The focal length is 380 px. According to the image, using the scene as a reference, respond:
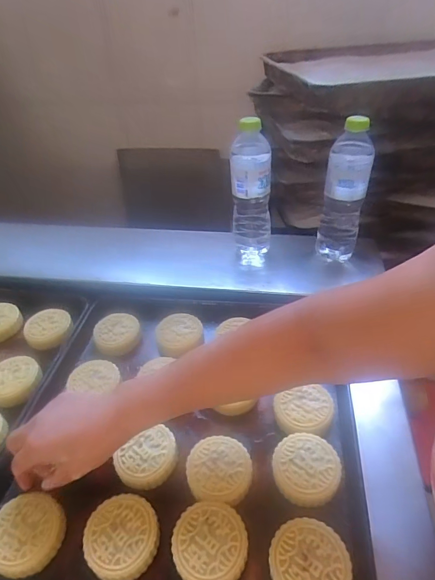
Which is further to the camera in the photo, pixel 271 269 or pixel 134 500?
pixel 271 269

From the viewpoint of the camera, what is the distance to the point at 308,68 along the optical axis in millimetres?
871

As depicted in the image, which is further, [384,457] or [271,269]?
[271,269]

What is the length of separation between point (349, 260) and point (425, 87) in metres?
0.31

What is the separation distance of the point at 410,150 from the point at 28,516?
0.81 metres

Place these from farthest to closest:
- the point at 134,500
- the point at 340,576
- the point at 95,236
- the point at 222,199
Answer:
the point at 222,199, the point at 95,236, the point at 134,500, the point at 340,576

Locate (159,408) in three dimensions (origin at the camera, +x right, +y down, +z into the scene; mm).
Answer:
(-56, 116, 368)

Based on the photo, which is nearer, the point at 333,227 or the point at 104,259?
the point at 333,227

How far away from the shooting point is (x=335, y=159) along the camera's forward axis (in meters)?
0.58

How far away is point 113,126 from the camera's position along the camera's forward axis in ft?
4.17

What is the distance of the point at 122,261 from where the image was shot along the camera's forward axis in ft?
2.43

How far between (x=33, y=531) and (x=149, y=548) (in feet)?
0.39

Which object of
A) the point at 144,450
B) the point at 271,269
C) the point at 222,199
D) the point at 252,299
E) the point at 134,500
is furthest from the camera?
the point at 222,199

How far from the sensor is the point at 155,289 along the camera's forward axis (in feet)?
2.02

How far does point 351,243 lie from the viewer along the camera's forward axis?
0.64 meters

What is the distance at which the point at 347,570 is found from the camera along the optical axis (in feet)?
1.09

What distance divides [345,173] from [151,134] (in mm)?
922

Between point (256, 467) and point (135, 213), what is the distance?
1236 millimetres

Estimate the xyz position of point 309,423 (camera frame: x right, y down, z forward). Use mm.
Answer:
(107, 156, 439)

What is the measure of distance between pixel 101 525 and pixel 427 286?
367mm

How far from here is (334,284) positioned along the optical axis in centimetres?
64.4

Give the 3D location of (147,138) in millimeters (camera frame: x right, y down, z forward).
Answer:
(-245, -530, 1321)

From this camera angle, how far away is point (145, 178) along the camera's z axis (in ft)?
4.39
